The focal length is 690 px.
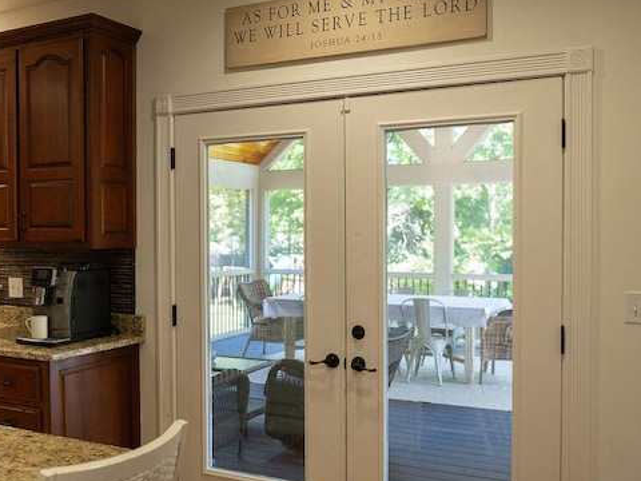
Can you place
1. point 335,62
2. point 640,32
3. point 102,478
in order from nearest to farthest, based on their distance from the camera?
point 102,478 < point 640,32 < point 335,62

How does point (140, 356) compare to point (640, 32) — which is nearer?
point (640, 32)

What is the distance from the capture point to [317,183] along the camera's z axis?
304 cm

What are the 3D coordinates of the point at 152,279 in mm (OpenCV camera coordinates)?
(-847, 199, 3444)

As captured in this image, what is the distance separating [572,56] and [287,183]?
126 cm

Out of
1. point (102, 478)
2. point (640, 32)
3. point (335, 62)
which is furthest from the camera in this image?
point (335, 62)

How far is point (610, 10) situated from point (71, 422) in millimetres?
2828

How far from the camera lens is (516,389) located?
2.74 m

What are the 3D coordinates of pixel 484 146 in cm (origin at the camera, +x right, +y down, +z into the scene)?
(65, -37, 279)

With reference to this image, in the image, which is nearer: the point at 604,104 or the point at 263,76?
the point at 604,104

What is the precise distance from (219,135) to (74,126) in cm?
70

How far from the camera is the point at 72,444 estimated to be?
1720 millimetres

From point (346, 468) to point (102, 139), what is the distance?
1.89m

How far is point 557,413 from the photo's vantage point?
267cm

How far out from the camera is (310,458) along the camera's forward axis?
120 inches

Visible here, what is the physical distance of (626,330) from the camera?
8.49 ft

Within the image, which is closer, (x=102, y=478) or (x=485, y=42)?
(x=102, y=478)

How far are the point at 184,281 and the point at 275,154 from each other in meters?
0.78

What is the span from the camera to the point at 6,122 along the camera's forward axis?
3.43m

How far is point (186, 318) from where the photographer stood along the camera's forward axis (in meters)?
3.35

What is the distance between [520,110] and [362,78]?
0.66 meters

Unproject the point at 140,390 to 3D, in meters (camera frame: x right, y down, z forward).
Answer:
(-0.92, 0.77, 3.47)

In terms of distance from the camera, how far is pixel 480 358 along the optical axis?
2.81 metres
